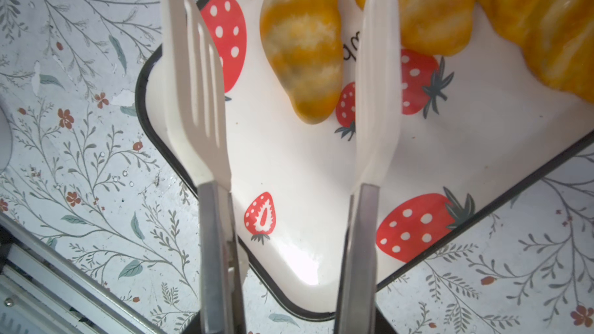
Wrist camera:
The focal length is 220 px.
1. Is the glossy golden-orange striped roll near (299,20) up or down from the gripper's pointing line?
up
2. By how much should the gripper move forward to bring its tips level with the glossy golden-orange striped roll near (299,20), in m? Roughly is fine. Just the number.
0.11
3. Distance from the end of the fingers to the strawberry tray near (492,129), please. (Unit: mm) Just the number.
199
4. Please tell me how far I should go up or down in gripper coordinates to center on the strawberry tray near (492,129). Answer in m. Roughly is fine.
up 0.04
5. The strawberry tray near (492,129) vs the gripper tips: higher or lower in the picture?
higher
